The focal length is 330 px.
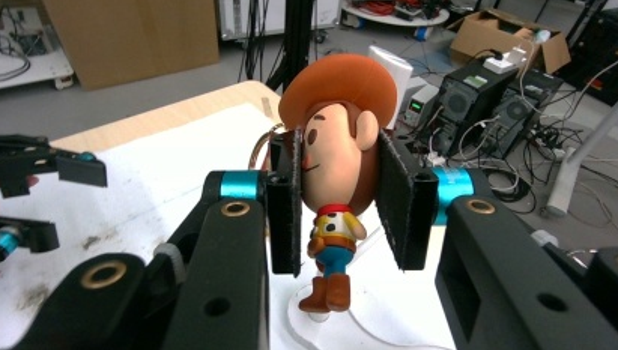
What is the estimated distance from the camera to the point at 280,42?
2.290 m

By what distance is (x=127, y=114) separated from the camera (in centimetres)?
160.5

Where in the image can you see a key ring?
(262,156)

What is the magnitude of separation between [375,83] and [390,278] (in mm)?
274

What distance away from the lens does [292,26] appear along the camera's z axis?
49.45 inches

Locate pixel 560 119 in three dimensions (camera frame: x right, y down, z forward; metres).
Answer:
(1.420, -0.315, 1.816)

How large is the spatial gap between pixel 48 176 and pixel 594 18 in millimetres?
2838

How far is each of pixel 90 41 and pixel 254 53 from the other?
0.891 meters

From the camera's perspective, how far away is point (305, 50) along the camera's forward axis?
134.2 centimetres

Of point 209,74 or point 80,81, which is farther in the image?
point 209,74

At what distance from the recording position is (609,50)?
1.970 meters

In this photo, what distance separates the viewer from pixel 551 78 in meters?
1.463

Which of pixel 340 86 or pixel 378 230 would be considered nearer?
pixel 340 86

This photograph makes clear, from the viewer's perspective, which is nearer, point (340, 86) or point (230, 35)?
point (340, 86)

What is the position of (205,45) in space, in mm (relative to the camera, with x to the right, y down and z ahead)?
(-611, -764, 1931)

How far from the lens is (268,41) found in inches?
90.18

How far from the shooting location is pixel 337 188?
101 mm

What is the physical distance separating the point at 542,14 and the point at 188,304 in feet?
10.628
